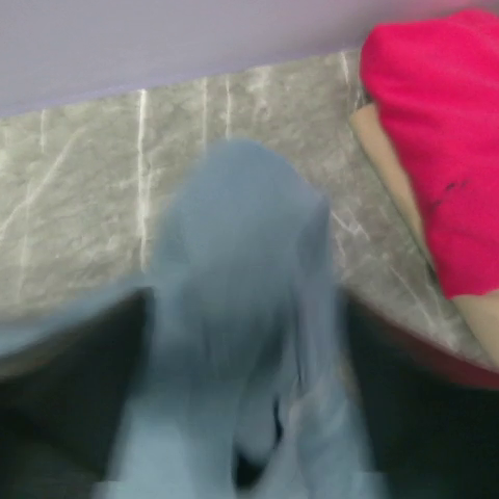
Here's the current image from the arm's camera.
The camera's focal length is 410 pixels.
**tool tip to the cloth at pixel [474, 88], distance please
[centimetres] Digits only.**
23

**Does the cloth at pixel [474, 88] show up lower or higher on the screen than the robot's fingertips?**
higher

